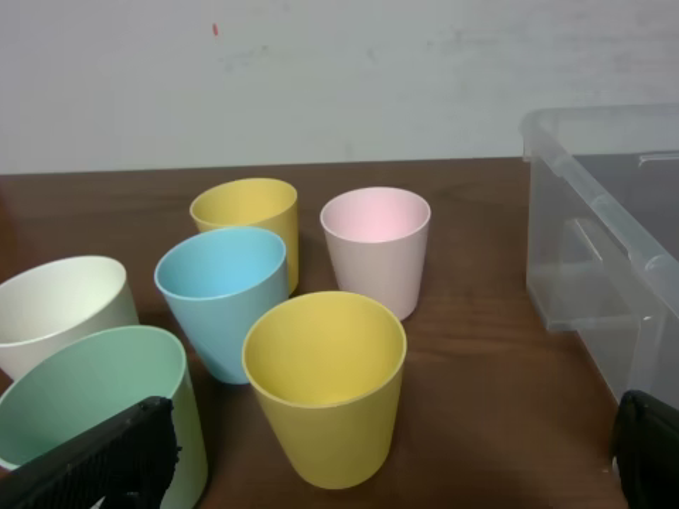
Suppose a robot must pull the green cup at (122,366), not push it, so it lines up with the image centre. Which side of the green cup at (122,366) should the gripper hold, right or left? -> right
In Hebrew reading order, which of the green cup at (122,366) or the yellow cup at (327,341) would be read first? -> the yellow cup
